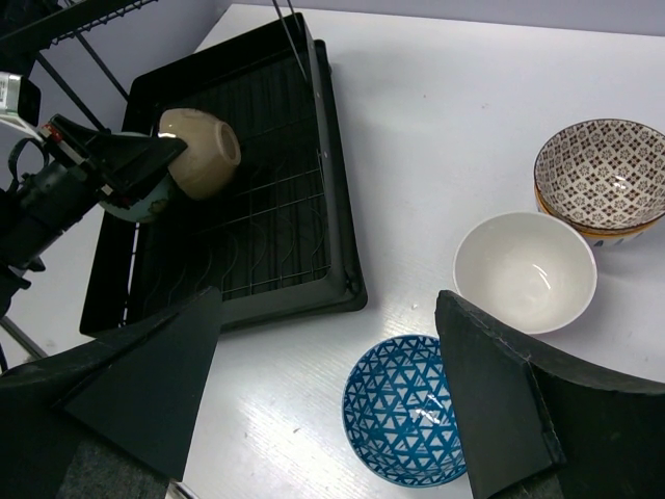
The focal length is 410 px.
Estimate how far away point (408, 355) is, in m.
0.372
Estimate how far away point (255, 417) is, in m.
0.438
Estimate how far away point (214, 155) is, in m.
0.465
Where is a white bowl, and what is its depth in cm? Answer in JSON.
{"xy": [523, 267], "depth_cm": 40.1}
